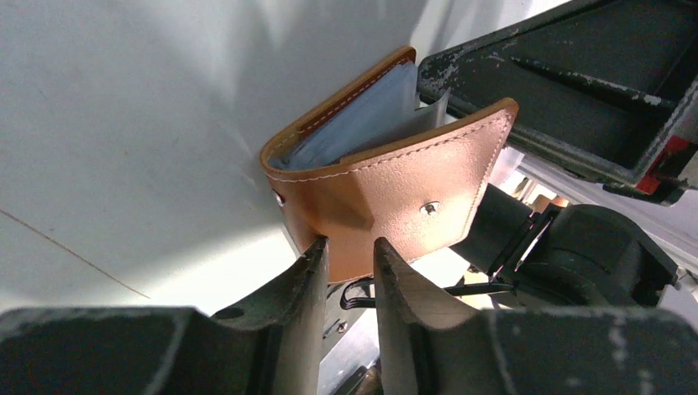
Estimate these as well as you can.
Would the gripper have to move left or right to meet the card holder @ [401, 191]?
right
